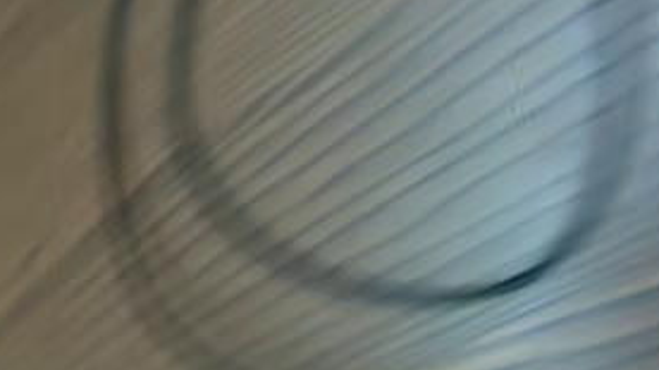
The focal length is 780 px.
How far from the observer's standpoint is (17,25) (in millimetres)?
358

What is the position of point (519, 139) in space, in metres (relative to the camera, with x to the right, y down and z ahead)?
(0.062, -0.015, 0.277)

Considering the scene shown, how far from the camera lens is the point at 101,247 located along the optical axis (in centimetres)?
34.6

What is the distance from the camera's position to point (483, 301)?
283 mm

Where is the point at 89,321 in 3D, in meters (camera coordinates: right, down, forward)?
(-0.113, 0.064, 0.350)

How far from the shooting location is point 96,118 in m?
0.34

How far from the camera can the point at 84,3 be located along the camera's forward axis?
343mm

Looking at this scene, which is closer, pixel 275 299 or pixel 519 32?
pixel 519 32

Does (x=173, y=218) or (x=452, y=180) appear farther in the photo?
(x=173, y=218)

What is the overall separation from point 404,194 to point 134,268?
0.417ft

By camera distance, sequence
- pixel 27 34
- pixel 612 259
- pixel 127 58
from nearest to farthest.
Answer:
pixel 612 259 < pixel 127 58 < pixel 27 34

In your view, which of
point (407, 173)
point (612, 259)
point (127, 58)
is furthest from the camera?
point (127, 58)

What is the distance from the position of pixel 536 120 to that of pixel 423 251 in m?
0.06

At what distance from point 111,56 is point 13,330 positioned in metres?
0.15

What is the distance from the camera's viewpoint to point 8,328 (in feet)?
1.22

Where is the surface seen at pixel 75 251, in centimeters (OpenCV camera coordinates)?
(-11.9, 3.1, 35.1)

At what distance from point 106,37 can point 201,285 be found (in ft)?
0.39

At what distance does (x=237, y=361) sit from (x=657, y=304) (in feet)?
0.51

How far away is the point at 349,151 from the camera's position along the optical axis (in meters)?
0.30

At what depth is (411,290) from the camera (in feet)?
0.96

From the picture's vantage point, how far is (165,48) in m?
0.33

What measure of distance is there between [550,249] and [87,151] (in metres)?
0.20

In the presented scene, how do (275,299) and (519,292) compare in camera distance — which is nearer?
(519,292)
